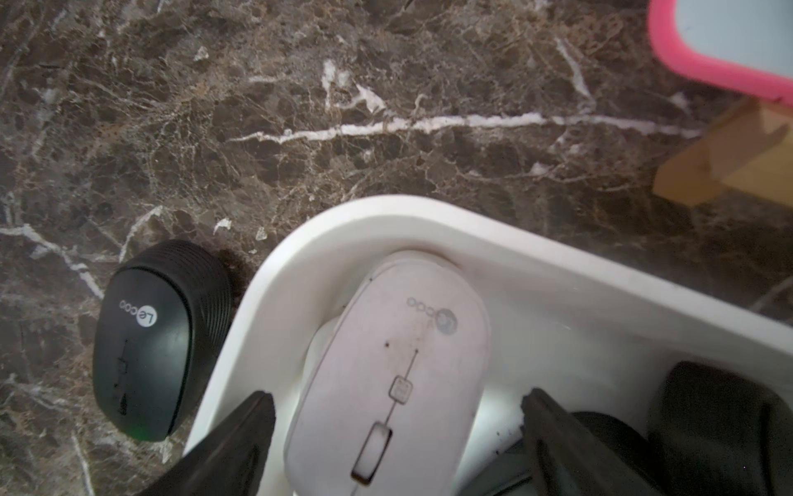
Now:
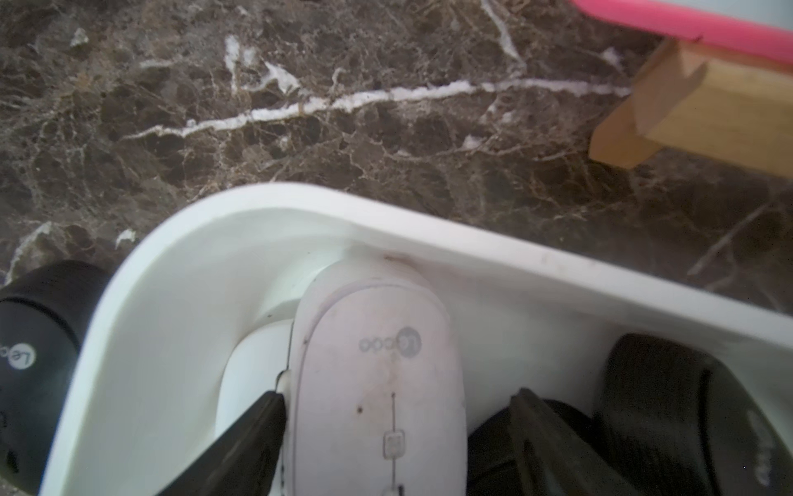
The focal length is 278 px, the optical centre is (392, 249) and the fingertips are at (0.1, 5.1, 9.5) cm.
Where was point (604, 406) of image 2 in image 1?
[661, 426]
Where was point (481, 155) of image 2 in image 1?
[547, 181]
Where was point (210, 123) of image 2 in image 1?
[304, 133]
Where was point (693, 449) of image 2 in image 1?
[755, 476]
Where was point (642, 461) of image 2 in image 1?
[700, 481]
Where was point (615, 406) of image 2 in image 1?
[673, 427]
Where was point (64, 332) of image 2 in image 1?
[180, 299]
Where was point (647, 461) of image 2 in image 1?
[706, 481]
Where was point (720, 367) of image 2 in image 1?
[780, 403]
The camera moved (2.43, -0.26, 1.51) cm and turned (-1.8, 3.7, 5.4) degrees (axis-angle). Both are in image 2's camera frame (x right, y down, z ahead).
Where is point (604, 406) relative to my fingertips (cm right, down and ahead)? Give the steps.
Match in image 1: (661, 426)
Lens distortion: small
With the camera's turn undone = (661, 426) rotated by (1.8, -3.7, -5.4) degrees = (638, 381)
Shift in x = 638 - 604 = 34 px
Pixels from centre = 638 - 392 = 246 px
Depth = (focal length * move right - pixels from centre * move ahead) / shift = (278 * 2.43 - 246 * 1.51) / 34 = (675.54 - 371.46) / 34 = 304.08 / 34 = 8.9 cm
Right of the camera: about 6.7 cm
Down from the camera: about 4.7 cm
From the fingertips = (right, down, depth) - fingertips = (6.7, 4.7, 8.9) - (0.1, 5.1, 9.5) = (6.6, -0.4, -0.6) cm
Would closing now pinch that exact spot? no
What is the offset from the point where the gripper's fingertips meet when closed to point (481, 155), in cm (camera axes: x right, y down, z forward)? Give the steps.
Match in image 1: (547, 181)
Lens distortion: small
With the camera's turn undone = (547, 181) rotated by (1.8, -3.7, -5.4) degrees = (518, 161)
Shift in x = 518 - 481 = 37 px
Pixels from centre = 518 - 392 = 126 px
Depth = (focal length * move right - pixels from centre * move ahead) / shift = (278 * 2.43 - 126 * 1.51) / 37 = (675.54 - 190.26) / 37 = 485.28 / 37 = 13.1 cm
Right of the camera: about 4.2 cm
Down from the camera: about -4.1 cm
From the fingertips = (right, down, depth) - fingertips = (4.2, -4.1, 13.1) - (0.1, 5.1, 9.5) = (4.1, -9.2, 3.6) cm
Would closing now pinch that exact spot? no
